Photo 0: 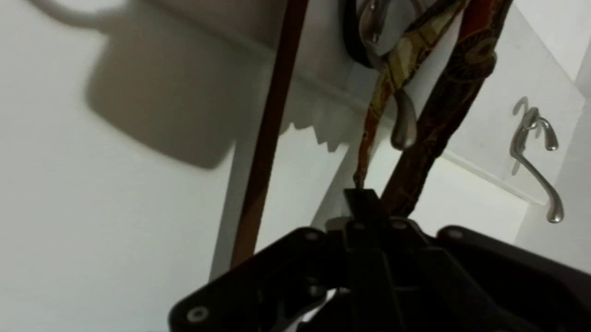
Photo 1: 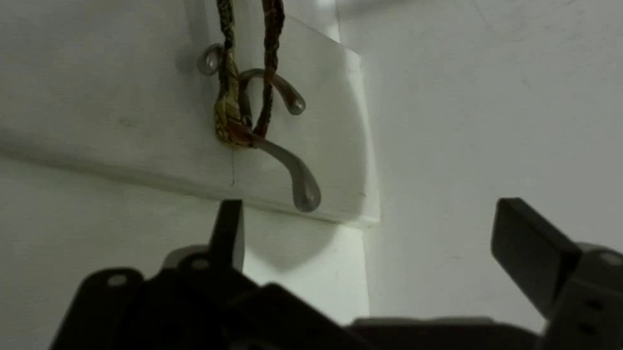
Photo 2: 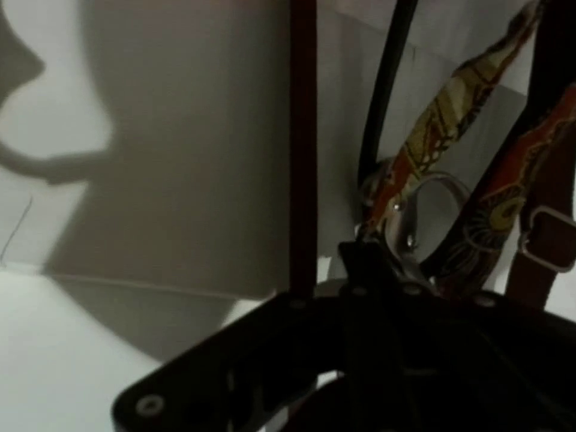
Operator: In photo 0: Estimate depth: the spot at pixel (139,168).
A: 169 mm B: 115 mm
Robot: A
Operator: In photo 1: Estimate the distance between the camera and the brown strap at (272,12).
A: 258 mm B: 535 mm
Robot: A
